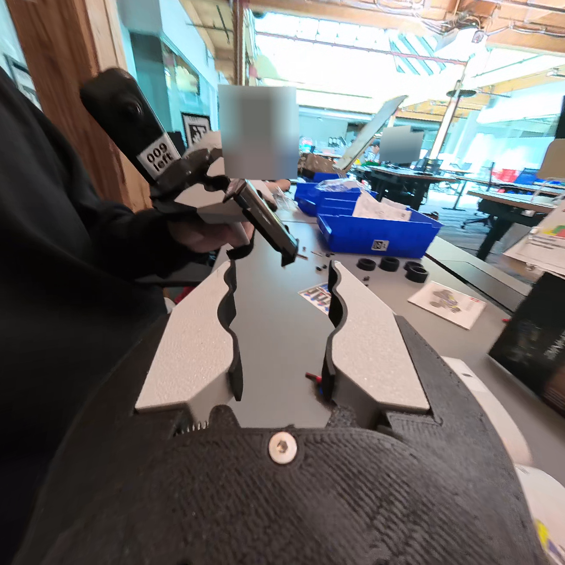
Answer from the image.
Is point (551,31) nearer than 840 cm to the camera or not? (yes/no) Yes.
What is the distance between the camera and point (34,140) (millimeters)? 269 mm.
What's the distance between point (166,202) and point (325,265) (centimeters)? 40.0 cm.
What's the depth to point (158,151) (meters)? 0.235 m.
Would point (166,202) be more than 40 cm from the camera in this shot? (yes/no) No.
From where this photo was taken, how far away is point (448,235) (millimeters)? 3538 mm.
